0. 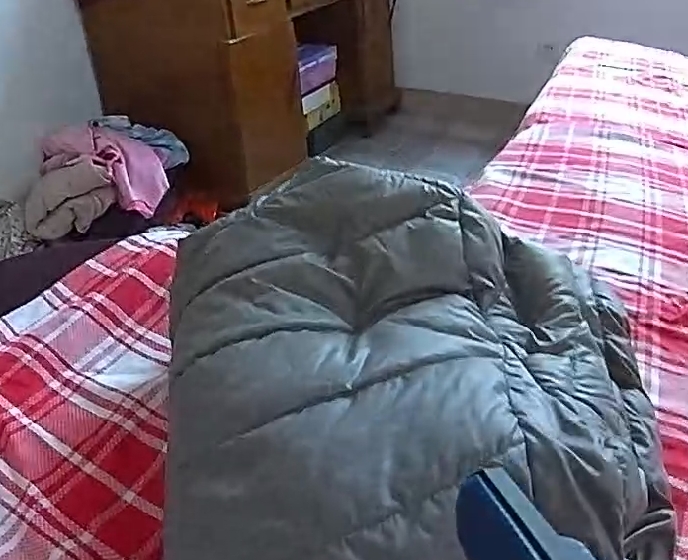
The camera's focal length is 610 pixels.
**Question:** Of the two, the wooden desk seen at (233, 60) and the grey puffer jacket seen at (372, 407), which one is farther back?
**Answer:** My answer is the wooden desk.

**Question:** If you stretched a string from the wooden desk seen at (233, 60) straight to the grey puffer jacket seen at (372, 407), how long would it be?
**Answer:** About 55.5 in.

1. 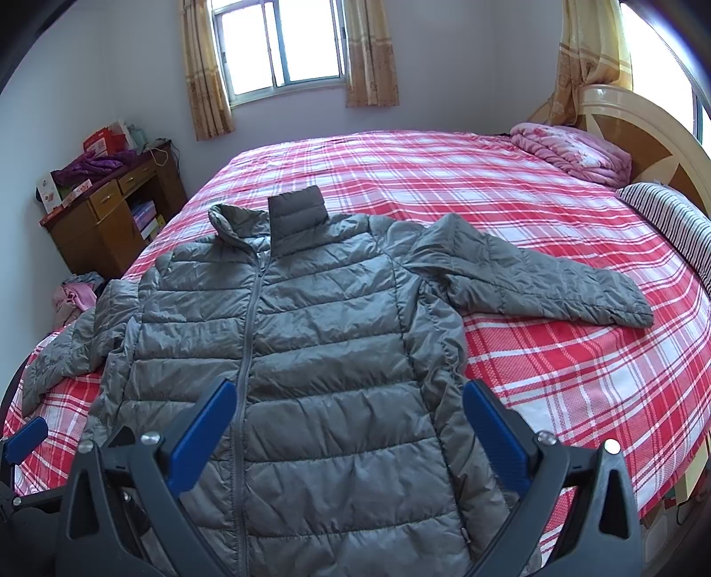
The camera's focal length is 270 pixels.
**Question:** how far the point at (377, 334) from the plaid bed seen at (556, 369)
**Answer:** About 7.1 in, straight-line.

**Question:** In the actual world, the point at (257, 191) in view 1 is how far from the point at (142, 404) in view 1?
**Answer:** That's roughly 23.8 in.

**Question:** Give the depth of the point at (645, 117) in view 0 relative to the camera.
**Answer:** The depth is 34.2 in.

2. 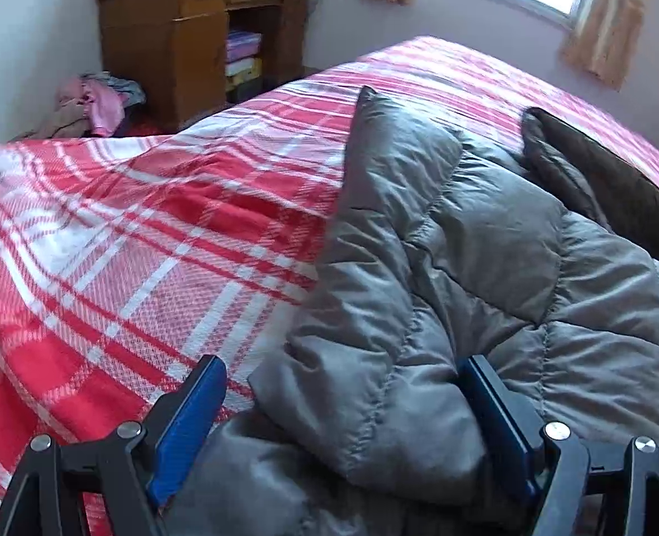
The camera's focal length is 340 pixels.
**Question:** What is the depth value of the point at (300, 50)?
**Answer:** The point at (300, 50) sits about 71.4 in away.

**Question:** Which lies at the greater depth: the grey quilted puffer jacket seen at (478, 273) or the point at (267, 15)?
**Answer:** The point at (267, 15) is deeper.

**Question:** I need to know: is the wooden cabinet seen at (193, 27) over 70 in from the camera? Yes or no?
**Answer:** No

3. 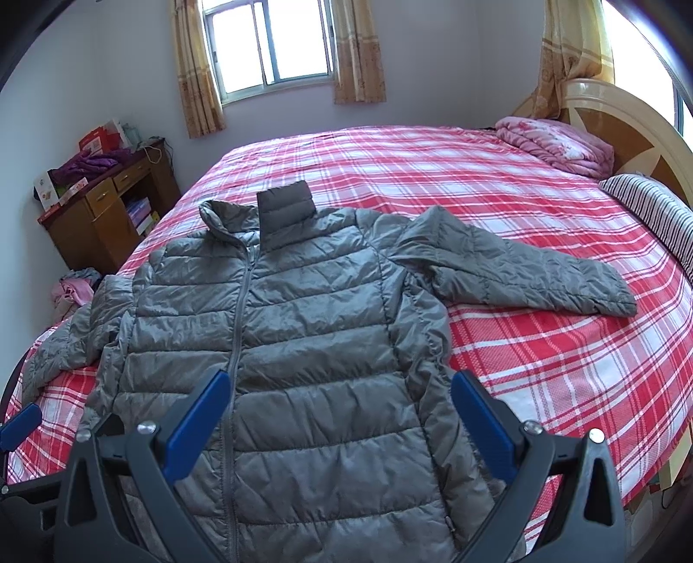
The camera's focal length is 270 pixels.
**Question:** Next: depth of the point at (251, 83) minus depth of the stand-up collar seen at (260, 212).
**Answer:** It's 44.9 in farther away.

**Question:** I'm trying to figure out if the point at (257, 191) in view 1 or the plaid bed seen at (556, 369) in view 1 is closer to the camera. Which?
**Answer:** The plaid bed seen at (556, 369) in view 1 is closest.

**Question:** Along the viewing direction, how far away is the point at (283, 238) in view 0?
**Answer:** Estimated at 14.5 in.

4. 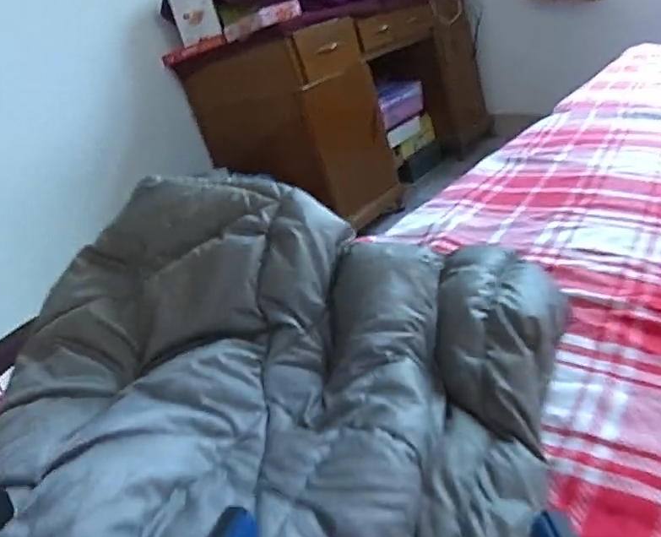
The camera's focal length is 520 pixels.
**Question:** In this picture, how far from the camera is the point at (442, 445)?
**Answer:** It's about 7.0 in away.

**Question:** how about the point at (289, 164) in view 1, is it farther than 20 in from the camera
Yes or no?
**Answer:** Yes

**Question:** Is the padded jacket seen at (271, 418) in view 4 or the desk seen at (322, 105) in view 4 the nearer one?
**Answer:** The nearer one is the padded jacket.

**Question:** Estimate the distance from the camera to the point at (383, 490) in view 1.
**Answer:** Estimated at 6.0 in.

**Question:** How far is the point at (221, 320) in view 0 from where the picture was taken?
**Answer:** 12.8 in, roughly.

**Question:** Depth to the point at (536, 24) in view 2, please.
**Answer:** Depth: 49.5 in.

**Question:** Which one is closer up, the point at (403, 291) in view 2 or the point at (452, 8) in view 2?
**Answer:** the point at (403, 291) in view 2

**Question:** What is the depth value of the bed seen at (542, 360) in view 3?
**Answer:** I'd estimate 7.8 in.

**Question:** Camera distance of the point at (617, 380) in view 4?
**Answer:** About 9.1 in from the camera.

